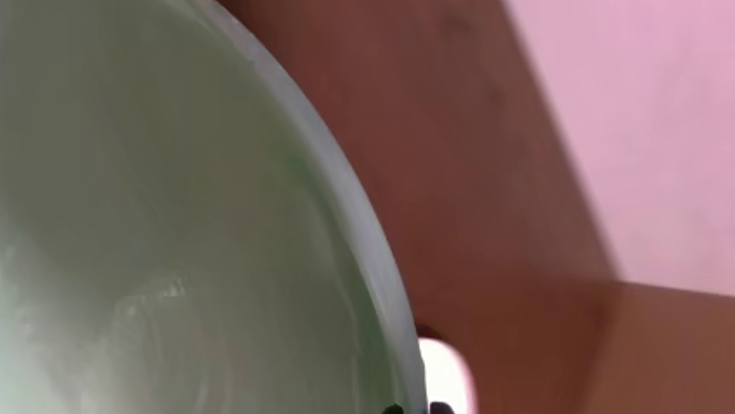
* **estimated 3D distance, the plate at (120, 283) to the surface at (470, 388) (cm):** 45.7
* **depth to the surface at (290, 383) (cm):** 12.1
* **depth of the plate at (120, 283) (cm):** 13.7
